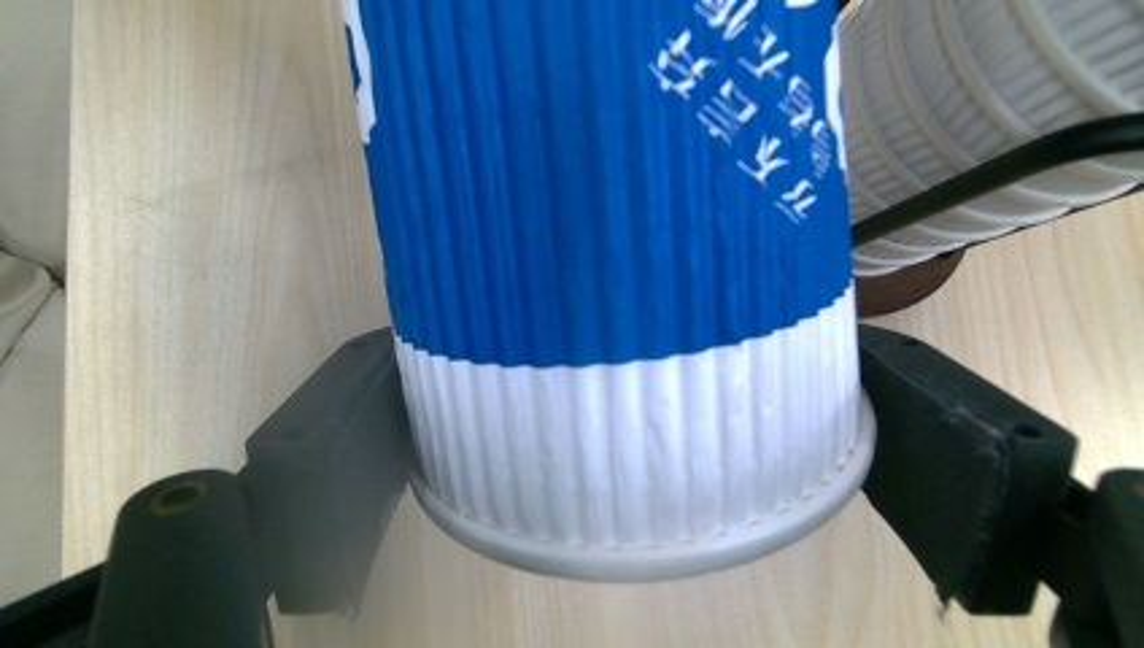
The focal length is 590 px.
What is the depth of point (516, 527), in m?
0.07
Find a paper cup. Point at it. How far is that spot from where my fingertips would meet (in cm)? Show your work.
Where the fingertips would meet: at (617, 357), depth ≈ 11.2 cm
Paper cup: at (605, 144), depth ≈ 5.2 cm
Ahead = object depth - fingertip depth = 5.2 - 11.2 = -6.0 cm
Right of the fingertips ≈ -0.6 cm
Down from the fingertips ≈ -2.2 cm
Straight-line distance = sqrt(ahead^2 + right^2 + down^2) = sqrt((-6.0)^2 + (-0.6)^2 + (-2.2)^2) = 6.4 cm
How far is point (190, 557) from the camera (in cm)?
5.3
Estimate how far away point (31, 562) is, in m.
0.24
